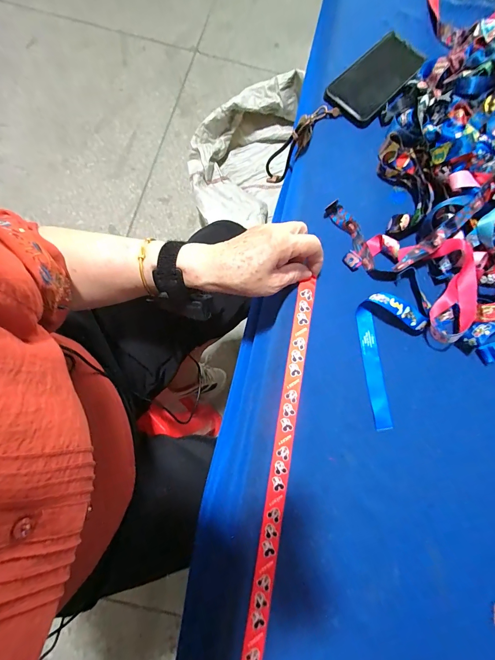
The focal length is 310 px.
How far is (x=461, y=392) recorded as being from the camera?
0.386 meters

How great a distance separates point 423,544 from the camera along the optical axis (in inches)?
13.21

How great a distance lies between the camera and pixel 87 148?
4.056ft

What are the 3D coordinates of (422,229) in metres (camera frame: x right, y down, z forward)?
(0.223, -0.128, 0.394)

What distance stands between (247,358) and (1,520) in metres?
0.295

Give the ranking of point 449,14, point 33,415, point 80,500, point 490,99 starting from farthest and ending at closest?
point 449,14
point 490,99
point 80,500
point 33,415

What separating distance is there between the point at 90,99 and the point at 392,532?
1759 millimetres

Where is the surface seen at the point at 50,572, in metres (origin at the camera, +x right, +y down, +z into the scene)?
(-0.142, 0.175, 0.223)

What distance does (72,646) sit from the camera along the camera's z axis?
910 millimetres

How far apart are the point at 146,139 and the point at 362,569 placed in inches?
59.52

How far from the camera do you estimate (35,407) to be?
0.721ft

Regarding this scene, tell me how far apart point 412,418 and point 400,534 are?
0.125 m

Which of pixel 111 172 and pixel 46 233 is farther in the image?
pixel 111 172

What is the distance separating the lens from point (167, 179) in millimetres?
1256

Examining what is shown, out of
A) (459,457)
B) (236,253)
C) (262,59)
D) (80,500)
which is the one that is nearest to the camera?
(80,500)

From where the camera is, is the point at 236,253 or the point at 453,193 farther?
the point at 453,193

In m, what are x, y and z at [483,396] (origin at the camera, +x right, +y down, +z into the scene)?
(0.293, 0.082, 0.384)

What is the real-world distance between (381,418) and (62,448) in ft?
1.058

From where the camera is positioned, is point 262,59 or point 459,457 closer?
point 459,457

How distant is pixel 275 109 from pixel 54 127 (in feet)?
3.222

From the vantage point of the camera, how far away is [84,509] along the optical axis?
255mm

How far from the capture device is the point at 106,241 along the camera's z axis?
35.0 cm

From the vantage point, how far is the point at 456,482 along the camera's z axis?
35.2 cm
